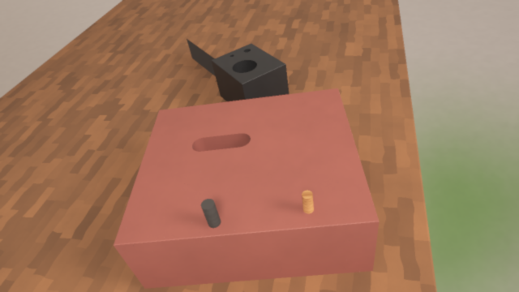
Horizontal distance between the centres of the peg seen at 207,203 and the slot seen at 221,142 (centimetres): 10.4
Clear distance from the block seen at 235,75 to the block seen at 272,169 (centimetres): 5.3
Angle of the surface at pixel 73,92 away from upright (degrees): 90
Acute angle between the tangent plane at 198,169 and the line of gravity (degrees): 90
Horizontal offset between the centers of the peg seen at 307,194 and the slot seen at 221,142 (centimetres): 12.9
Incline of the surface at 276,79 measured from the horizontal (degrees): 90
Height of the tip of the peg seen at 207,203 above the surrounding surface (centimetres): 2.5
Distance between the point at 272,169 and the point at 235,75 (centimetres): 20.7
